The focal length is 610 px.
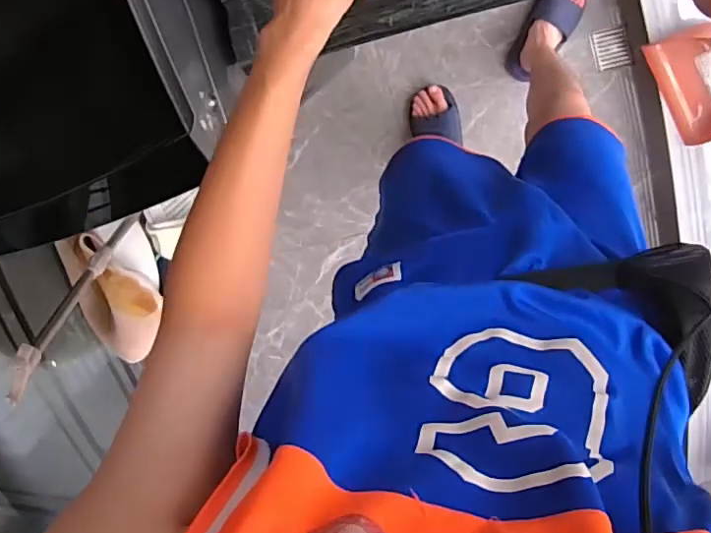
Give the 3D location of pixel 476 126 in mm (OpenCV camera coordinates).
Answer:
(290, -331, 1401)

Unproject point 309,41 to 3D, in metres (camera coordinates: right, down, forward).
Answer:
(-0.034, -0.160, 0.413)

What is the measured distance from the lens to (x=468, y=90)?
4.539ft

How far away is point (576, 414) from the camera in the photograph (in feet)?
1.182

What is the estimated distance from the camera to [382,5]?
0.590m

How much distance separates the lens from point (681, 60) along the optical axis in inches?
45.14

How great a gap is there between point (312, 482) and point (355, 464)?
3.7 cm

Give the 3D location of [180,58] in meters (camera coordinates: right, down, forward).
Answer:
(-0.176, -0.203, 0.561)

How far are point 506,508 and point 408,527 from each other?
4.8cm

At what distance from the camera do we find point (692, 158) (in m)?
1.259

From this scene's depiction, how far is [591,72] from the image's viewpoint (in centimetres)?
130.4

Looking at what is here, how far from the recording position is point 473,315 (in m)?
0.444

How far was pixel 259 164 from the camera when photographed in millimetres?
416

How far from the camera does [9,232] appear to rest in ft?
3.264
